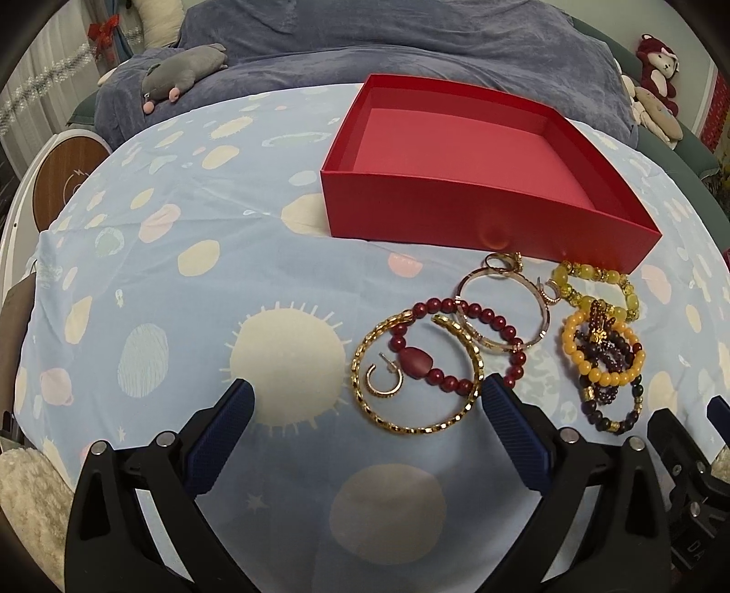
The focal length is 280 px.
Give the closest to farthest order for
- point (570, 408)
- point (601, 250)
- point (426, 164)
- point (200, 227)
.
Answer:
point (570, 408) < point (601, 250) < point (200, 227) < point (426, 164)

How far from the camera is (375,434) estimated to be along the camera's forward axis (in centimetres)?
11.2

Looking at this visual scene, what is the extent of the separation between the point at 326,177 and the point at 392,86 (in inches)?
9.39

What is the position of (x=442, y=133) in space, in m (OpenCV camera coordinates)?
(0.082, -0.174, 0.255)

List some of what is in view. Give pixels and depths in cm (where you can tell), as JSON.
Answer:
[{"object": "dark red beaded bracelet", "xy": [460, 348]}, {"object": "twisted gold bangle", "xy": [414, 430]}, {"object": "empty open red cardboard box", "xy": [479, 210], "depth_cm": 14.0}, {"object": "pale blue planet-print cloth", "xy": [159, 274], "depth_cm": 16.3}, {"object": "slim rose-gold bangle", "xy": [504, 309]}, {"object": "small gold hoop earring", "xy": [384, 382]}]

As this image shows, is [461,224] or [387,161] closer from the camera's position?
[461,224]

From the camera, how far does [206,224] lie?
0.19 metres

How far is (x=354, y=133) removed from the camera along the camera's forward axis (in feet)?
0.67

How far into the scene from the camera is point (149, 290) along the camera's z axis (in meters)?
0.15

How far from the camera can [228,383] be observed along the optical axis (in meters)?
0.12

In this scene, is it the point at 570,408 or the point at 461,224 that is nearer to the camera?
the point at 570,408

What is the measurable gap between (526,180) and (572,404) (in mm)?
197

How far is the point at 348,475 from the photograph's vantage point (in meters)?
0.10

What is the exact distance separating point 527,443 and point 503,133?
0.34 metres

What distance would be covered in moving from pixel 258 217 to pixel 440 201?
0.413 ft

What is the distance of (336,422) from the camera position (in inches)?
4.53

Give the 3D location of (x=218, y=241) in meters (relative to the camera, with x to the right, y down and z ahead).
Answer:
(-0.103, -0.039, 0.176)

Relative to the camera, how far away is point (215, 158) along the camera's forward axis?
248 mm
